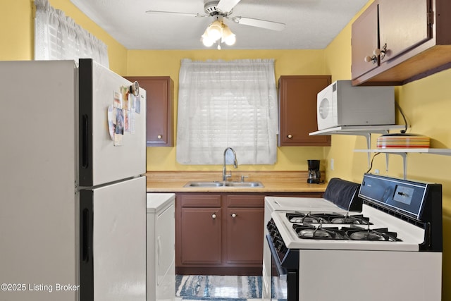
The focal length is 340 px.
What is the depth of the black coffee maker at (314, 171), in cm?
368.2
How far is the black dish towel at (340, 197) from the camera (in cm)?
252.7
